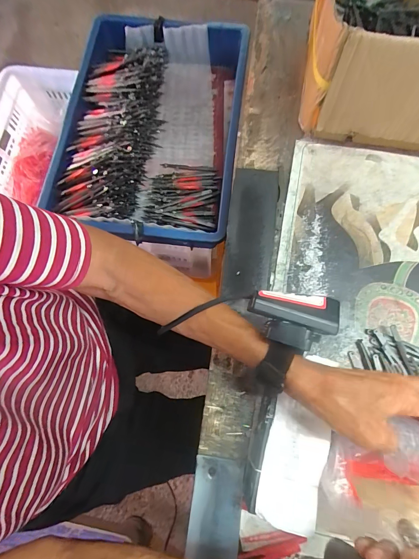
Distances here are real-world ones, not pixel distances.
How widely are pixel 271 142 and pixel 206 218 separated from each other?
151 mm

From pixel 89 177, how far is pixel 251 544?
494 millimetres

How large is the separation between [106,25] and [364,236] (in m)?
0.574

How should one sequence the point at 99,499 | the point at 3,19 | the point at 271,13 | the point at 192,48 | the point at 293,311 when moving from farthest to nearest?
the point at 3,19 > the point at 192,48 > the point at 271,13 > the point at 99,499 > the point at 293,311

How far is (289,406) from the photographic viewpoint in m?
0.298

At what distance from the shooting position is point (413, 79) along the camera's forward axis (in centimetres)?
32.5

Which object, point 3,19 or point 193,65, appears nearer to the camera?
point 193,65

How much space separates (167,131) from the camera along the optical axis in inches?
21.75

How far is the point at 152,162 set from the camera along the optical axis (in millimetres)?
540

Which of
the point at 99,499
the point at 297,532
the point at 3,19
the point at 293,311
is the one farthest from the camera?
the point at 3,19

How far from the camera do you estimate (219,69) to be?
0.588 meters

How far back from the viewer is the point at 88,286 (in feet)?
0.901

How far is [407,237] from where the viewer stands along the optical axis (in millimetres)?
391

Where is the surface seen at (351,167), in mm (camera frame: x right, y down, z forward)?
(198, -157, 421)

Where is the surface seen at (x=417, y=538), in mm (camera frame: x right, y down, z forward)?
(151, 187, 218)

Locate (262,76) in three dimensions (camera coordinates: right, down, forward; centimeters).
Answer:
(7.9, -30.2, 44.6)

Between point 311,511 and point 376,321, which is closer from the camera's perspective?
point 311,511

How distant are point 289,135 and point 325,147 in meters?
0.054

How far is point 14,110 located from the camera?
62.3 cm

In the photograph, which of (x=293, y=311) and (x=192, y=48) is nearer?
(x=293, y=311)

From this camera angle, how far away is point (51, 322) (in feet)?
1.000

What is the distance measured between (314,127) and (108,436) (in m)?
0.536

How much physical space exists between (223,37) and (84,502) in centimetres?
76.5
